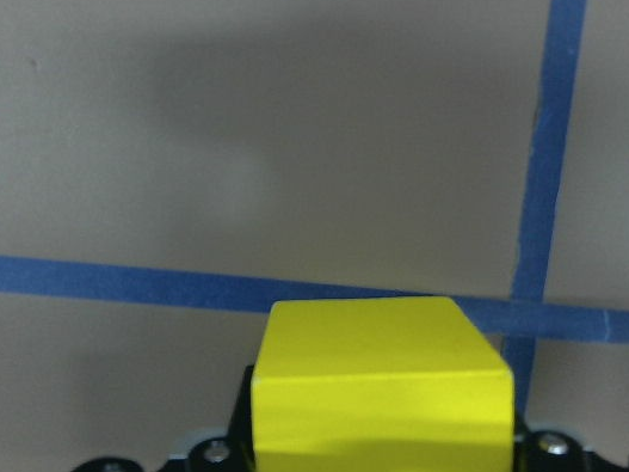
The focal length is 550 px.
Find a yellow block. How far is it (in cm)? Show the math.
Position in the image: (378, 388)
Endpoints: (252, 387), (512, 387)
Apparent size = 512 - 252 = 260 px
Actual size ~ 5.5 cm
Depth = focal length * actual size / apparent size = 550 * 5.5 / 260 = 11.6 cm
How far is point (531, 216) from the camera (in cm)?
15.5
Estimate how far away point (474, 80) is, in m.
0.150
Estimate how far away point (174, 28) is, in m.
0.145
